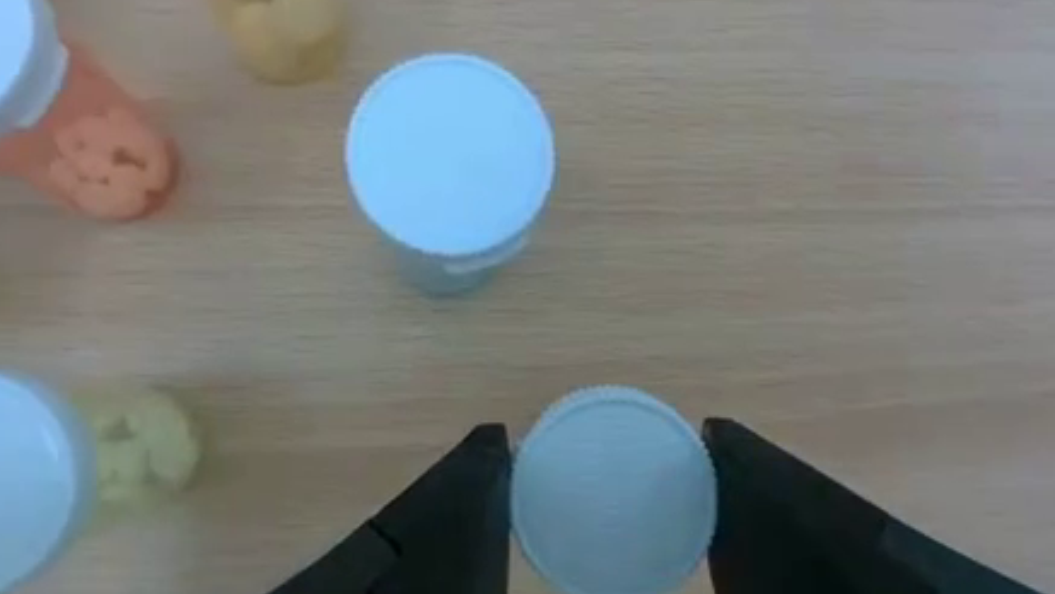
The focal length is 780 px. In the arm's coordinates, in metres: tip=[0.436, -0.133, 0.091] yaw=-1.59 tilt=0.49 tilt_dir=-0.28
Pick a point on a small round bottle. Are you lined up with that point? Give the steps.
Small round bottle: pixel (611, 493)
Spot straight below the gripper: (600, 460)
Error right in the image ≈ -0.003 m
Error up in the image ≈ -0.003 m
Image right, in the arm's axes = (cos(yaw), sin(yaw)) = (cos(-1.59), sin(-1.59)) = (-0.019, -1.000)
Image up, in the arm's axes = (-sin(yaw), cos(yaw)) = (1.000, -0.019)
Move = error right × image right + error up × image up = -0.003 × (-0.019, -1.000) + (-0.003) × (1.000, -0.019) = (-0.003, 0.003) m
New position = tip + move = (0.436, -0.133) + (-0.003, 0.003) = (0.433, -0.130) m
Length of the move = √((-0.003)² + 0.003²) = 0.004 m
Lined up (within 0.02 m)? 0.004 < 0.02, so yes
